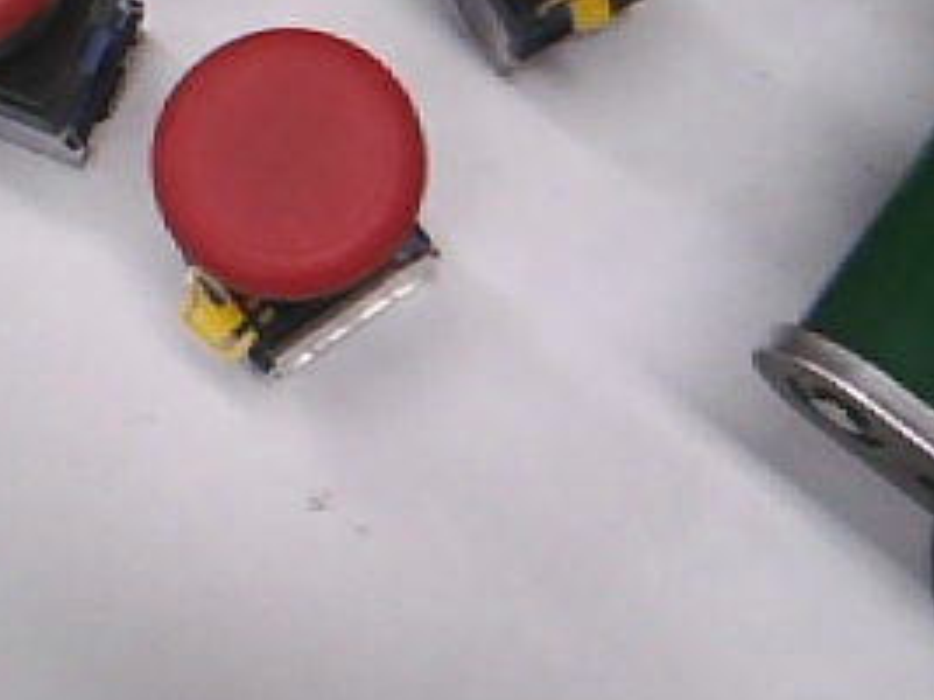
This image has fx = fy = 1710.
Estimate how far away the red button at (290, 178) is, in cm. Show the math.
Real size: about 3.8 cm
Opposite edges: (290, 29), (290, 299)
Size in pixels = 299 - 29 = 270 px
Distance from the camera = focal length * real size / size in pixels = 1710 * 3.8 / 270 = 24.1 cm
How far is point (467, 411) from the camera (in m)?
0.30
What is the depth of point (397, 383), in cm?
30.3
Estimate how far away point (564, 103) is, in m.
0.32
